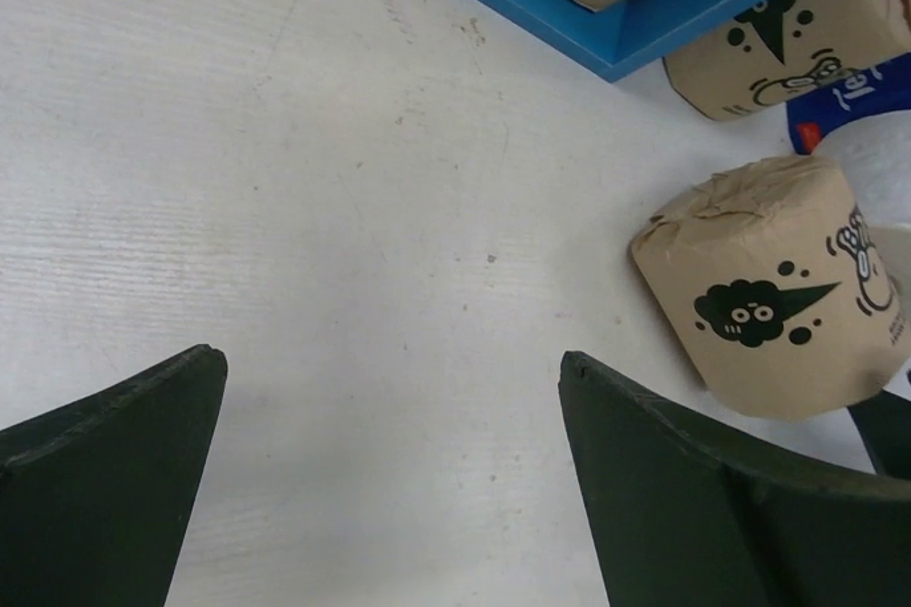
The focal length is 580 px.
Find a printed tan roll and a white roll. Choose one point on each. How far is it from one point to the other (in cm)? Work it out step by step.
Printed tan roll: pixel (753, 254), depth ≈ 27.6 cm
White roll: pixel (902, 152), depth ≈ 34.5 cm
Gap in the image plane ≈ 15.0 cm
Depth gap = 34.5 - 27.6 = 6.9 cm
Straight-line distance = sqrt(gap in the image plane^2 + depth gap^2) = sqrt(15.0^2 + 6.9^2) = 16.5 cm
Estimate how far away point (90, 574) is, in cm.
8.9
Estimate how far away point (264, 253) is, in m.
0.259
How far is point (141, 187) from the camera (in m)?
0.240
